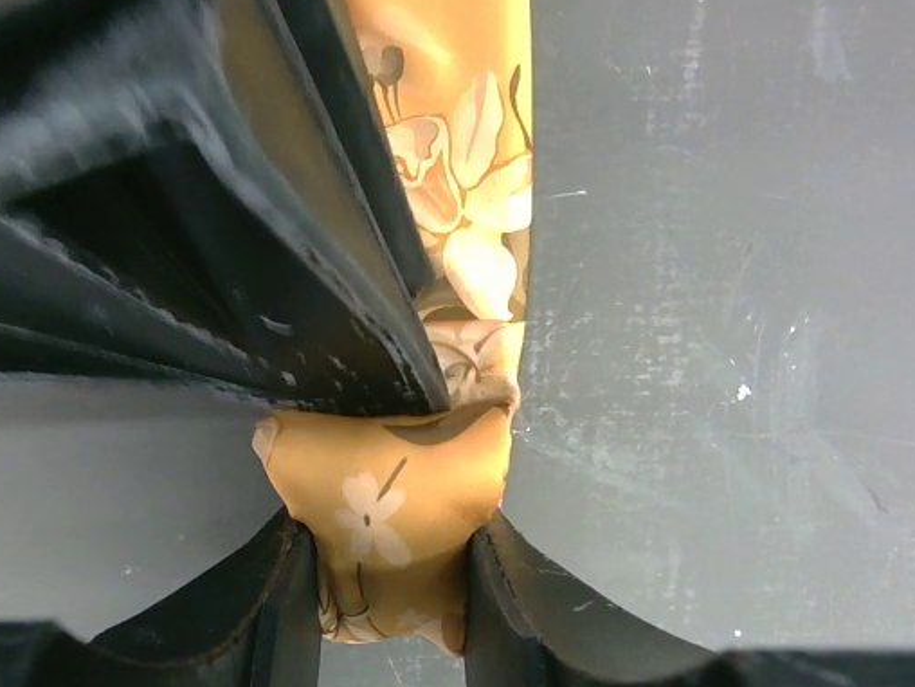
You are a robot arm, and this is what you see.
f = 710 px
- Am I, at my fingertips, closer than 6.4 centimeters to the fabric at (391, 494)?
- Yes.
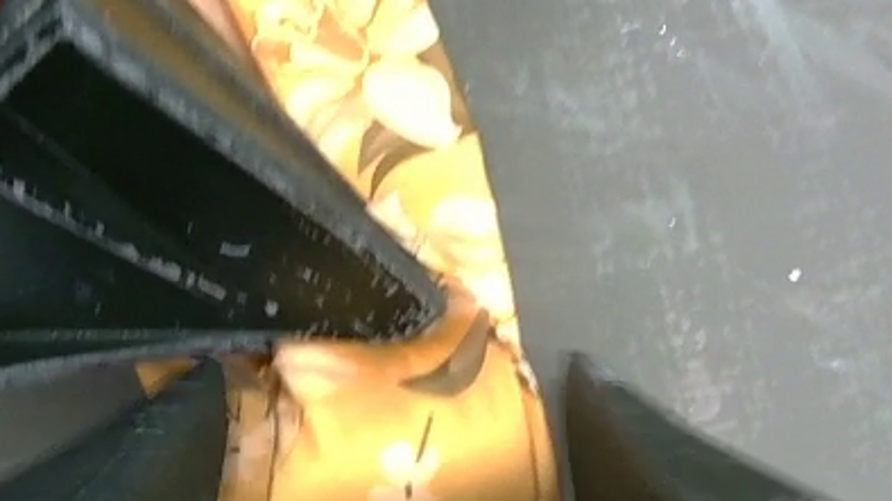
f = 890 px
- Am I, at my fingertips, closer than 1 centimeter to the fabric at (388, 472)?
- No.
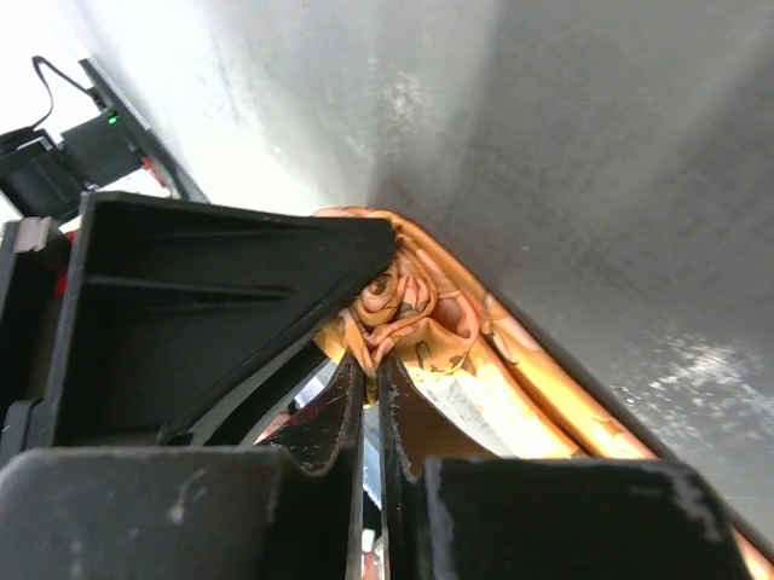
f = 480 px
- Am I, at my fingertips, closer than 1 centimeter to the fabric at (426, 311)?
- No.
